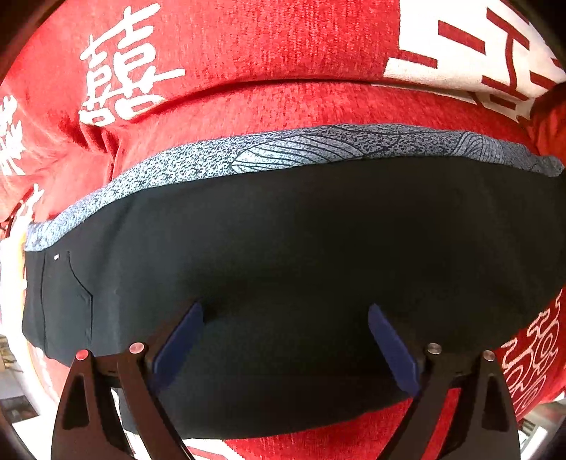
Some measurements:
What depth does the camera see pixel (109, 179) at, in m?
Roughly 0.207 metres.

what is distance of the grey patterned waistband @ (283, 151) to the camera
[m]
Roughly 0.128 metres.

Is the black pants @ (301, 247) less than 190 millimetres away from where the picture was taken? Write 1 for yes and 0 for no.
1

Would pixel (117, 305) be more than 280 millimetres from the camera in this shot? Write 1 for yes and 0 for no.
0

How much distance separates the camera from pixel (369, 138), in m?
Roughly 0.125 metres.

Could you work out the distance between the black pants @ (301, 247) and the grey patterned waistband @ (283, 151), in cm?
Roughly 6.1 centimetres.

